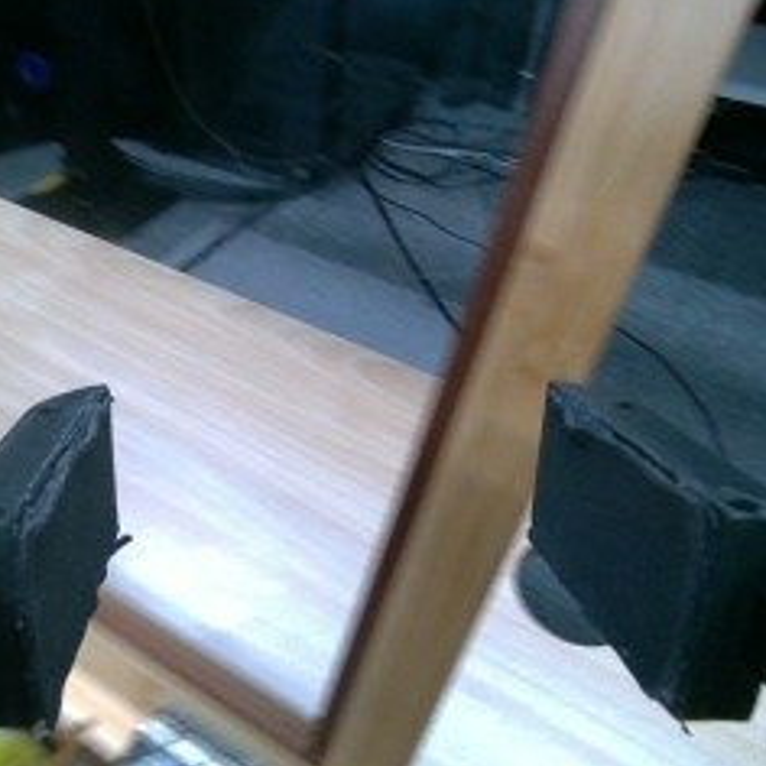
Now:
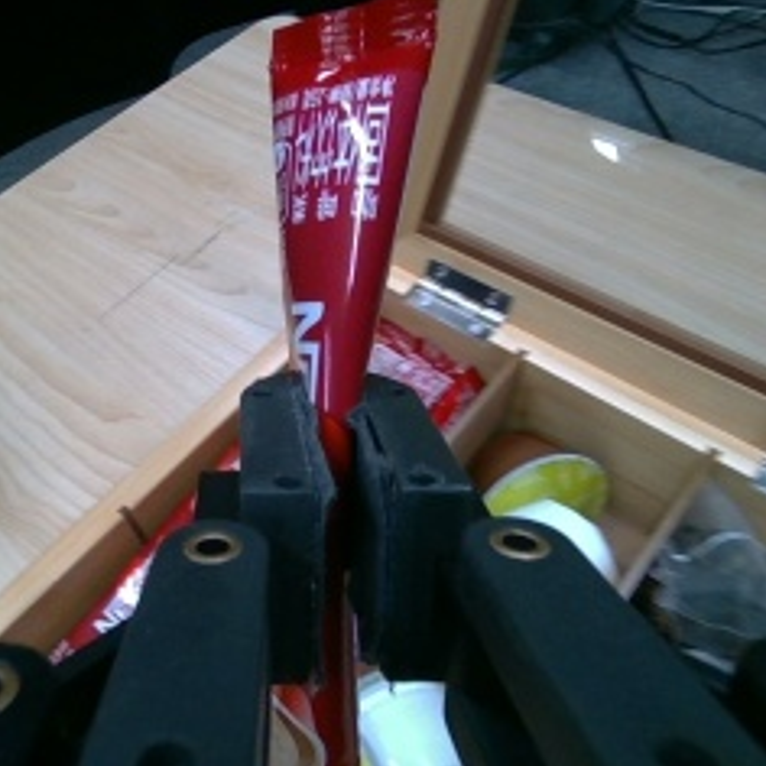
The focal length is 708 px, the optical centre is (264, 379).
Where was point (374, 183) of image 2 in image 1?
moved
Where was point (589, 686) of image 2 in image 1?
on the gripper
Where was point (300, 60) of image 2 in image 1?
moved
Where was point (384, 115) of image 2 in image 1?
moved
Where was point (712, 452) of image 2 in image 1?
[82, 725]
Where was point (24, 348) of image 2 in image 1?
out of view
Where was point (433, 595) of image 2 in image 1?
on the gripper
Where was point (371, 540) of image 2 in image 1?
on the gripper
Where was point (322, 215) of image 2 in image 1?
moved
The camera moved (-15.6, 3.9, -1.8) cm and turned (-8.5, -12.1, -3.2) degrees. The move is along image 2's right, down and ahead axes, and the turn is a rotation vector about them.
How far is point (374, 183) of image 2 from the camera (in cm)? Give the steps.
Match in image 1: it moved, so can't triangulate
Depth ≈ 8.9 cm
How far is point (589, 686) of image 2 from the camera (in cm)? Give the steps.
Match in image 1: it moves with the camera, so can't triangulate
Depth ≈ 5.0 cm
